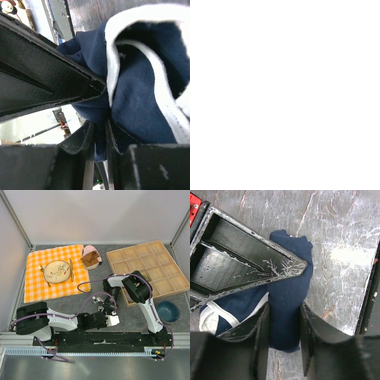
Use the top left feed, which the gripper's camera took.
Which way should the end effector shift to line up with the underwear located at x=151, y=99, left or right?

right

